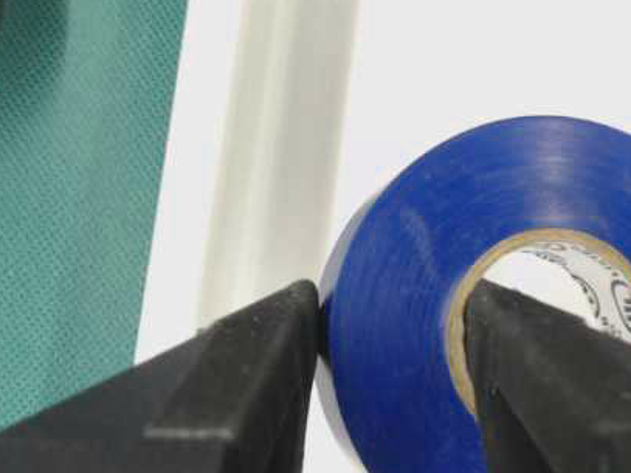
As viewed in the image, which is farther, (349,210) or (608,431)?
(349,210)

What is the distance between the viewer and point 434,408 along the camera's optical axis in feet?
0.49

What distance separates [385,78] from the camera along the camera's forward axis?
0.23 m

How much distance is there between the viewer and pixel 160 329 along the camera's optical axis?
173mm

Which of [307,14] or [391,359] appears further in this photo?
[307,14]

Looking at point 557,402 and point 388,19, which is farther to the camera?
point 388,19

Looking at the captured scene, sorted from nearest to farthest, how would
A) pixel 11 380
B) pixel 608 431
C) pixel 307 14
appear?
pixel 608 431, pixel 11 380, pixel 307 14

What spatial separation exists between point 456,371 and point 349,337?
17 millimetres

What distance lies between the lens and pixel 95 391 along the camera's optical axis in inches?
4.00

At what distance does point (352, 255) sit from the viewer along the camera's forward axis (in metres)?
0.15

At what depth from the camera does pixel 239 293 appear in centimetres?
21.3

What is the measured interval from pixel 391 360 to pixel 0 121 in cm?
10.9

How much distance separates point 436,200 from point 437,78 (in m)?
0.09

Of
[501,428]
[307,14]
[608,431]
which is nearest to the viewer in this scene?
[608,431]

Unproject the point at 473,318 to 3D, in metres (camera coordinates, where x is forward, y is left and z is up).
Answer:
(0.142, -0.022, -0.012)

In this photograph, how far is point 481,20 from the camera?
9.47 inches

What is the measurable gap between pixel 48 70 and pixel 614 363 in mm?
148

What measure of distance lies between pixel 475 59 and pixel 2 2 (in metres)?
0.11

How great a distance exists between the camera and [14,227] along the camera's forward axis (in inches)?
8.31

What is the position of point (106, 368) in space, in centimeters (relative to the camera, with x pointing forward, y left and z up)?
(21.2, 4.4, -2.8)

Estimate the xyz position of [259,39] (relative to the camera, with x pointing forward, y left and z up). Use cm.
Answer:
(20.5, 1.1, 4.0)

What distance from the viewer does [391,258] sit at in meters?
0.15

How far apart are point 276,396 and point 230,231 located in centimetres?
9.2
